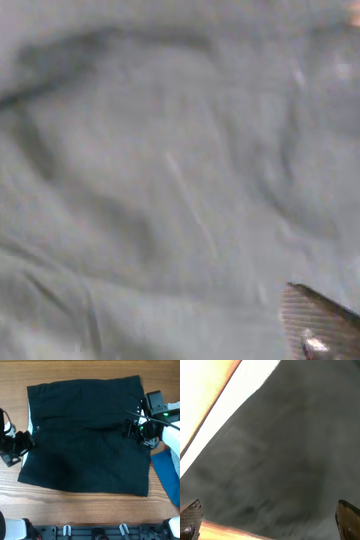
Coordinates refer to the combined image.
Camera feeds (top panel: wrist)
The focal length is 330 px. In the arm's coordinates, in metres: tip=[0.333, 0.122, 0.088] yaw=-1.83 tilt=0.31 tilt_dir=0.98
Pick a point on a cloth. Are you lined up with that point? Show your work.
Cloth: at (146, 180)
Where the gripper would land: (195, 186)
Gap right in the picture ≈ -0.029 m
Gap up in the picture ≈ 0.000 m
Picture right, in the arm's axes = (cos(yaw), sin(yaw)) = (cos(-1.83), sin(-1.83)) = (-0.256, -0.967)
Picture up, in the arm's axes = (-sin(yaw), cos(yaw)) = (0.967, -0.256)
Move = gap right * picture right + gap up * picture up = -0.029 * (-0.256, -0.967) + 0.000 * (0.967, -0.256) = (0.007, 0.028) m
New position = tip + move = (0.333, 0.122) + (0.007, 0.028) = (0.340, 0.150) m
Length of the move = sqrt(0.007^2 + 0.028^2) = 0.029 m
Lined up (within 0.02 m)? 0.029 >= 0.02, so no
